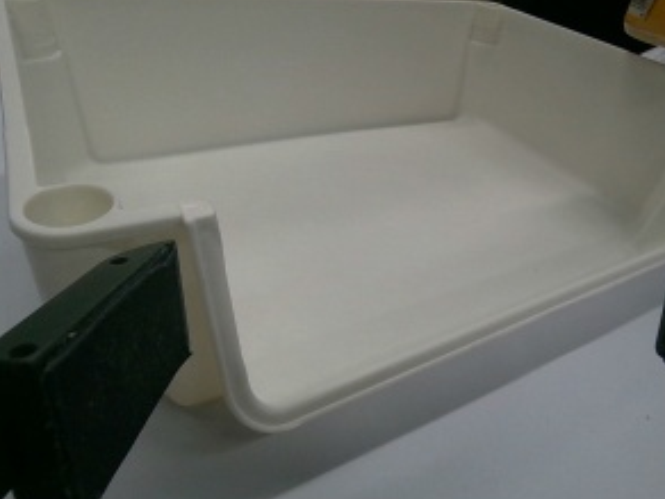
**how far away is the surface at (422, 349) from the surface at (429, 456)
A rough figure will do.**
Straight line: 4 cm.

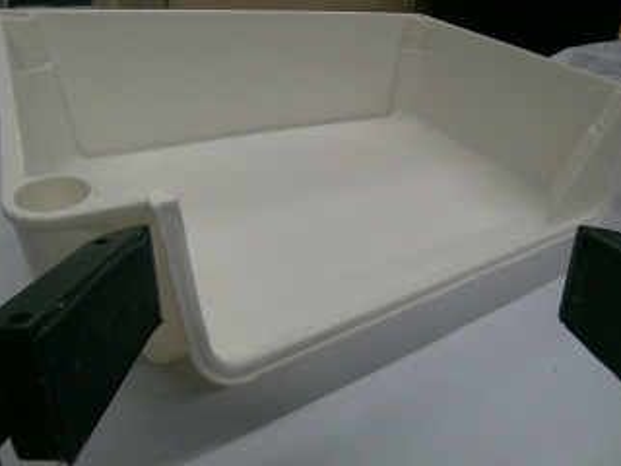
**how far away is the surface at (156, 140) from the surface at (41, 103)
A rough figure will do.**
Straight line: 7 cm.

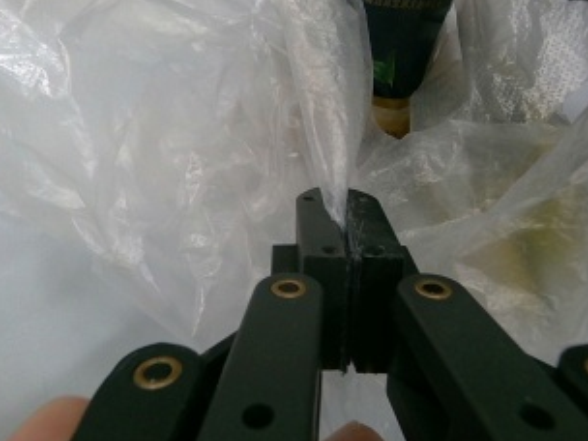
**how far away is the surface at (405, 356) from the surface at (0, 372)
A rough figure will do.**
Straight line: 10 cm.

